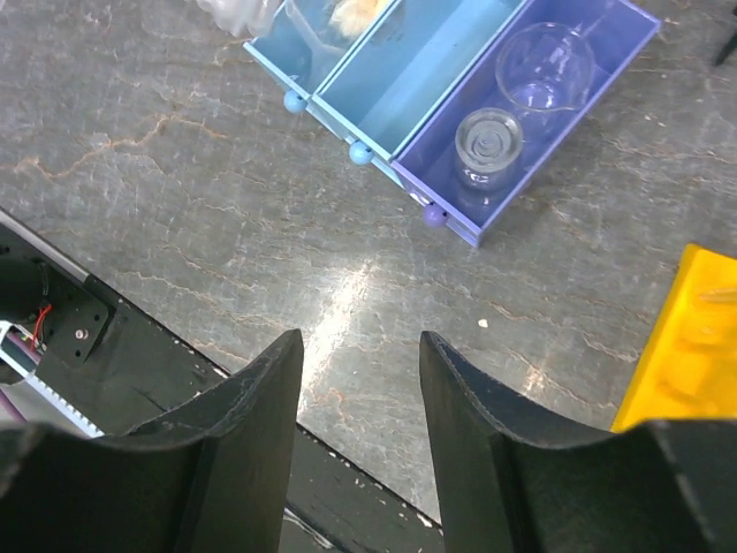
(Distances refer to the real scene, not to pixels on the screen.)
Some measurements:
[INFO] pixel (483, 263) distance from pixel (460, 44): 0.181 m.
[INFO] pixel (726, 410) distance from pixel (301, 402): 0.301 m.
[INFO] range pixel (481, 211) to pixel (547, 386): 0.139 m.
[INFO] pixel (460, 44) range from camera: 0.366 m.
